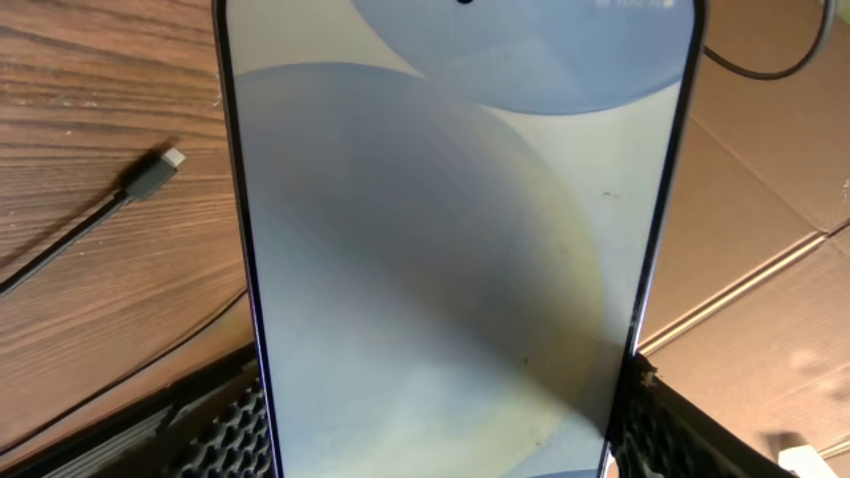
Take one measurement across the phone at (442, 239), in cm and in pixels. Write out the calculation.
Actual size ≈ 7.0 cm
Edge pixels: (243, 239), (656, 239)
Size in the image = 656 − 243 = 413 px
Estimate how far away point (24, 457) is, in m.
0.32
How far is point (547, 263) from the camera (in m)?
0.07
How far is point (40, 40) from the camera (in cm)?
12.6
